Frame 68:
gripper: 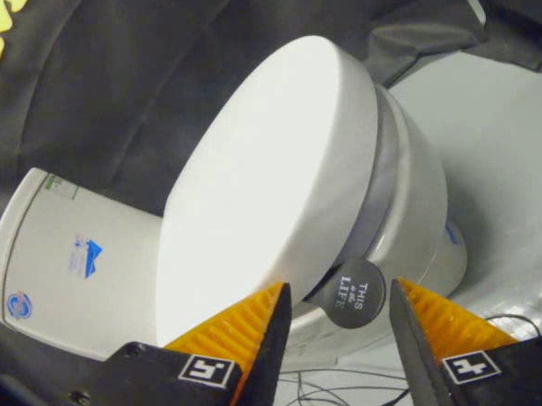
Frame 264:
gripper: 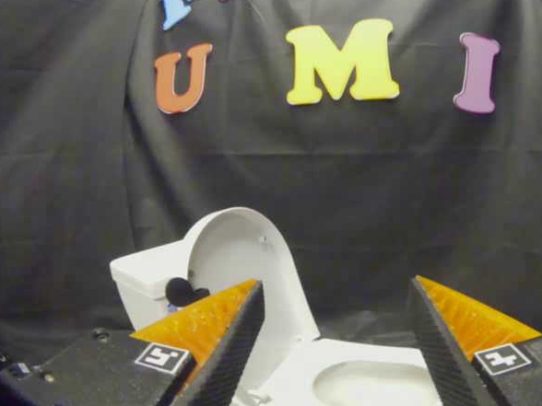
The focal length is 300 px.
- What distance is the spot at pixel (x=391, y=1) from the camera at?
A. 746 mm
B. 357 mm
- A
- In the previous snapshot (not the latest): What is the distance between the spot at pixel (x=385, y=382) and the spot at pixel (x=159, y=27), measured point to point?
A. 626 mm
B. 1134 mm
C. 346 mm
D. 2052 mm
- B
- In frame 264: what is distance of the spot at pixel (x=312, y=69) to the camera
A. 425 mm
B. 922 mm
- B
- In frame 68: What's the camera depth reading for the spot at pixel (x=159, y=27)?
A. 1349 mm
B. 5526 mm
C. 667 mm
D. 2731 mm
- C
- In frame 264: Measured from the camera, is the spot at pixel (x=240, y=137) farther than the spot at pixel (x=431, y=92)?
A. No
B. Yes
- B
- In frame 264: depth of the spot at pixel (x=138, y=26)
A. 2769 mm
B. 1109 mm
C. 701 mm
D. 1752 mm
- B
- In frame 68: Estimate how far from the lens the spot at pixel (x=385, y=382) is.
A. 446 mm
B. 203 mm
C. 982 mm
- A
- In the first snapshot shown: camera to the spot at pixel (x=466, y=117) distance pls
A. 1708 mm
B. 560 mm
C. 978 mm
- B
